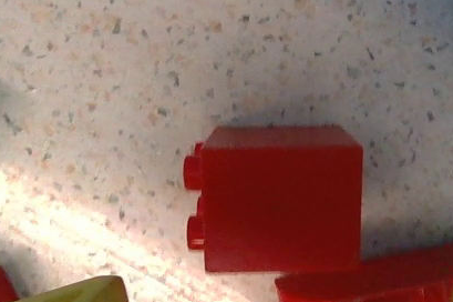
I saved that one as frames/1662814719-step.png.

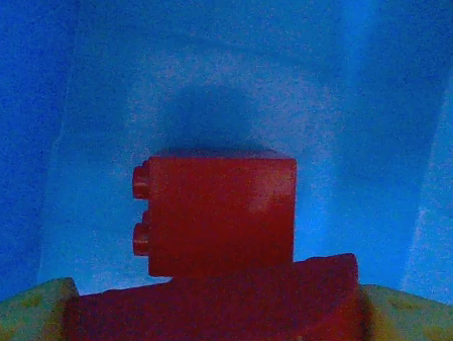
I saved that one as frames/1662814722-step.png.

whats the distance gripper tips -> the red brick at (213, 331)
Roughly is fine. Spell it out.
two centimetres
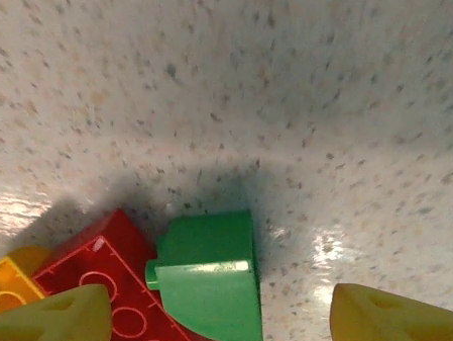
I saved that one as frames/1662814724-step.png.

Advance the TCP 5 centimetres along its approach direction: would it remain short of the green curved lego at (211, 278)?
no
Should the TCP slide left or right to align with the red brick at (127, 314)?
left
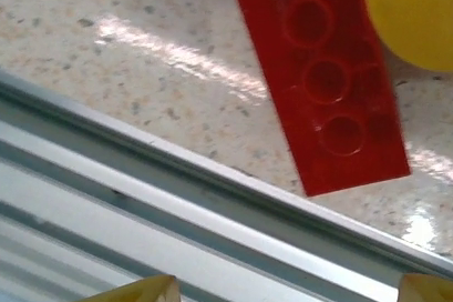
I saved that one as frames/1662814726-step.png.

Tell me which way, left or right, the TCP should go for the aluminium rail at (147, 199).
left
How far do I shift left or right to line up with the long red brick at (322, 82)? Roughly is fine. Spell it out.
one centimetre right
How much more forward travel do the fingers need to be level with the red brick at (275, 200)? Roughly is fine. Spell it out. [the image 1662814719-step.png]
two centimetres
